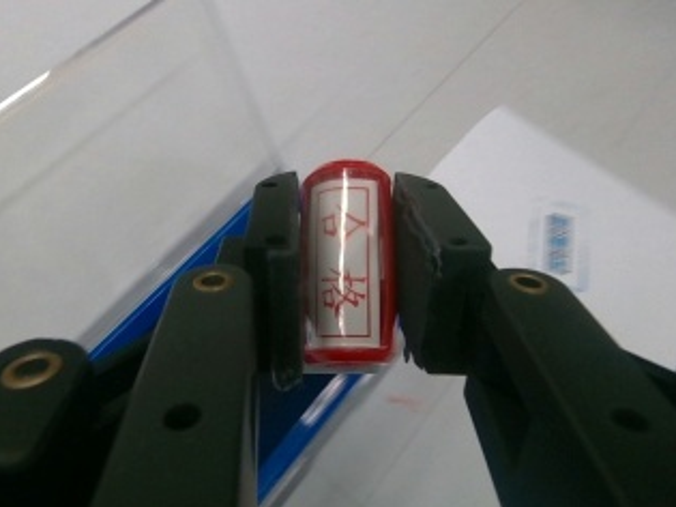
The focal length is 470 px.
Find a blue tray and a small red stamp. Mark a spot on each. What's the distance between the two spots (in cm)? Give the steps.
Blue tray: at (299, 428), depth ≈ 16.3 cm
Small red stamp: at (348, 263), depth ≈ 10.3 cm
Offset across the image ≈ 6.0 cm
Depth offset = 16.3 - 10.3 = 6.0 cm
Distance = √(offset across the image² + depth offset²) = √(6.0² + 6.0²) = 8.5 cm
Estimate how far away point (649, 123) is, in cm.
24.3
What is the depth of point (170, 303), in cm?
7.3
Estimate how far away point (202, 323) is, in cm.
7.0
